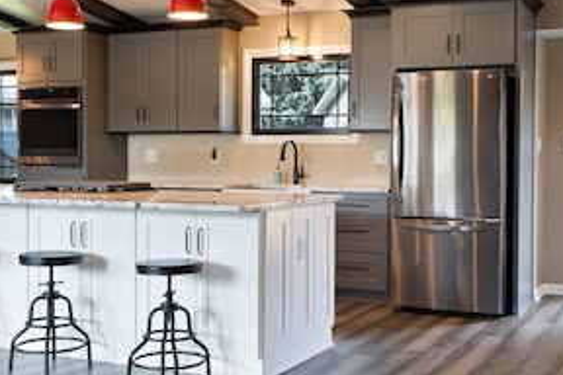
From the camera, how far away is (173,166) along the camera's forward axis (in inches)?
314

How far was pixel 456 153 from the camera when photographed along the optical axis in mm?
5789

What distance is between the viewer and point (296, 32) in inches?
288

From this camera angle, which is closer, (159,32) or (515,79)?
(515,79)

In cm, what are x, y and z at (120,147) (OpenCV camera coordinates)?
(-160, -40, 818)

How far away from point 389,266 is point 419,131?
1.09m

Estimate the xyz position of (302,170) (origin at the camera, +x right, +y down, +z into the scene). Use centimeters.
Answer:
(19, -15, 726)

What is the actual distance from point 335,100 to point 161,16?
1.94m

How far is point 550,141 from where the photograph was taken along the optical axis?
6592mm

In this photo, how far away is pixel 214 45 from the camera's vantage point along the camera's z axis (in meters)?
7.37

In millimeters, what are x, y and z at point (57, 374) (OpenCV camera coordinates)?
(-1168, 980, 4323)

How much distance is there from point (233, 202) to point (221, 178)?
3414mm

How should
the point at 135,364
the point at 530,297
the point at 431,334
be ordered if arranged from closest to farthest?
the point at 135,364 → the point at 431,334 → the point at 530,297

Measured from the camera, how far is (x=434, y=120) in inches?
230

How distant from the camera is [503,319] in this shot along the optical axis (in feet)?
18.7

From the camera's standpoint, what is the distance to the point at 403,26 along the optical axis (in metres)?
6.16

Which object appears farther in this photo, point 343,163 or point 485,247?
point 343,163

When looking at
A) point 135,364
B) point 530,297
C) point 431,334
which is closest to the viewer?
point 135,364

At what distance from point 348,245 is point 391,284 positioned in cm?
52

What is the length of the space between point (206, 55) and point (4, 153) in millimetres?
3007

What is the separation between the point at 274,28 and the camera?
24.3 ft

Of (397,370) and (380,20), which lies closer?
(397,370)

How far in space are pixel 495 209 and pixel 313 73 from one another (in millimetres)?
2270
